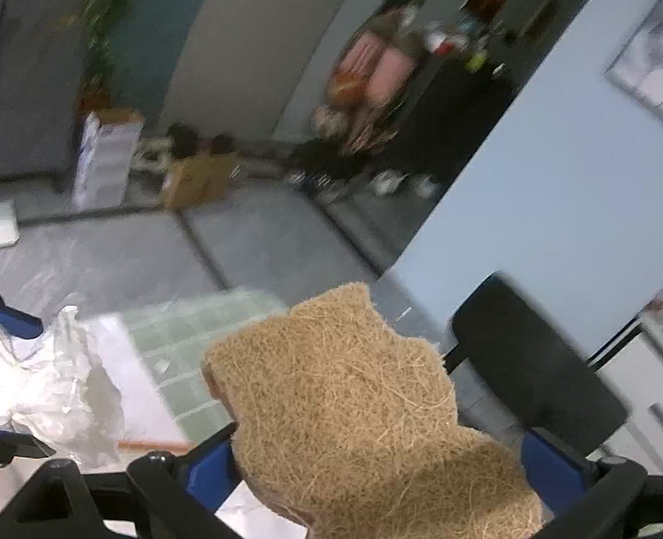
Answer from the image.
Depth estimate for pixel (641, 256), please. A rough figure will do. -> approximately 4 feet
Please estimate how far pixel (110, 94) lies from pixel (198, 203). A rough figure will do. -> approximately 2 feet
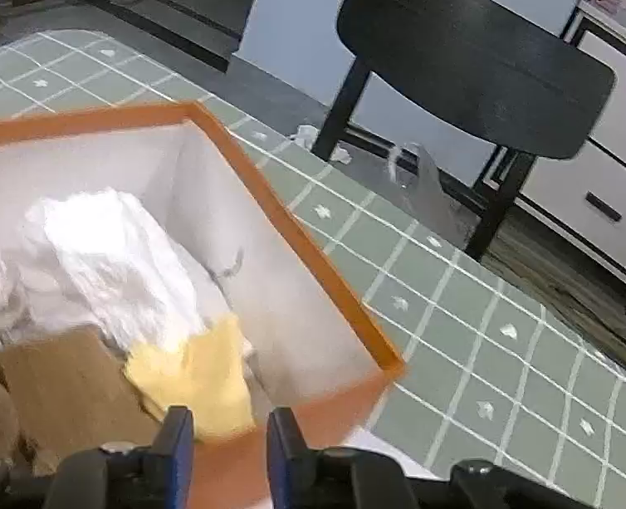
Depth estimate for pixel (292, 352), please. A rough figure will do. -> approximately 1 foot
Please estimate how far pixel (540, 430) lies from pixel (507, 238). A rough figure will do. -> approximately 5 feet
